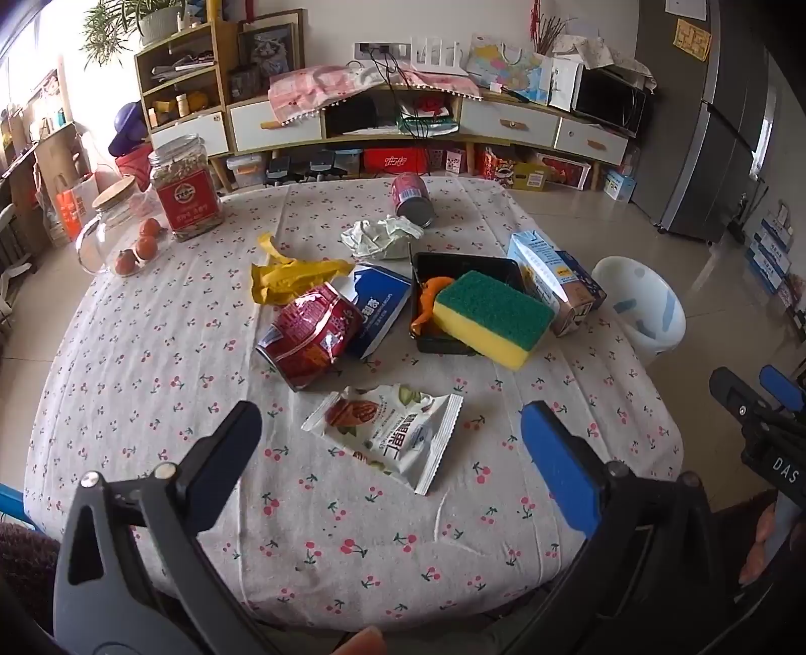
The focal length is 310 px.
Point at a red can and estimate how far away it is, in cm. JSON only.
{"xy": [312, 330], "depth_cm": 24.5}
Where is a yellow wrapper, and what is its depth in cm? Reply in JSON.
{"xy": [283, 278], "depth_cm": 31.3}
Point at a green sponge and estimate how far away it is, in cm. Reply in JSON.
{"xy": [479, 310], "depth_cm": 22.7}
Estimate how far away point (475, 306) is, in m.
0.23
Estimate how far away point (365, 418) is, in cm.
22.8
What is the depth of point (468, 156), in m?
1.22
